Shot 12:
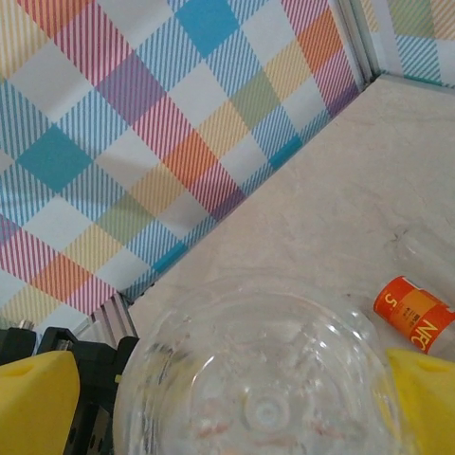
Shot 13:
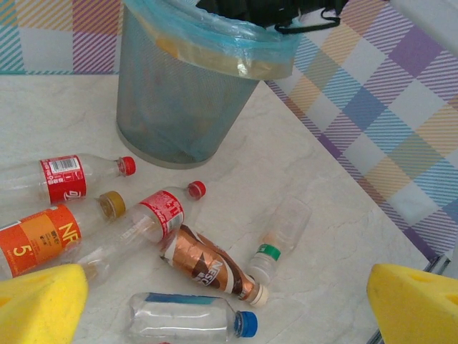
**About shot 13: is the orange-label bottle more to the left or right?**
Left

